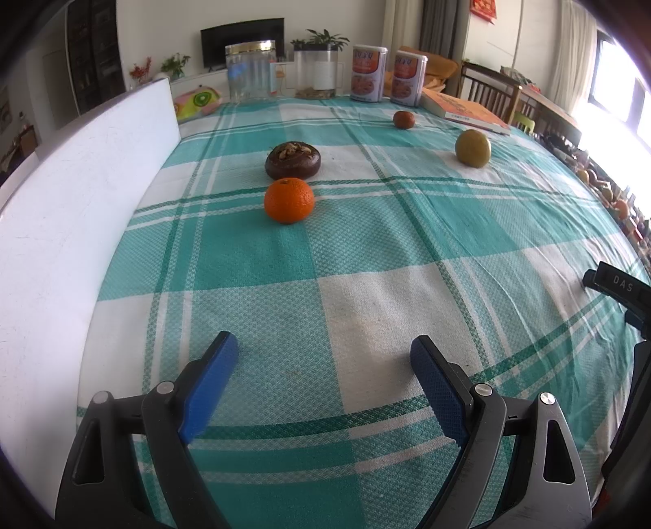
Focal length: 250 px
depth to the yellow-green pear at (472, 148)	23 cm
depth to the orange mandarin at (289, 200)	16 cm
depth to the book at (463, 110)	39 cm
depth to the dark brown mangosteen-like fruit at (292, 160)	19 cm
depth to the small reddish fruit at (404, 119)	30 cm
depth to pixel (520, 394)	10 cm
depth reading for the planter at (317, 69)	35 cm
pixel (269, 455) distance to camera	8 cm
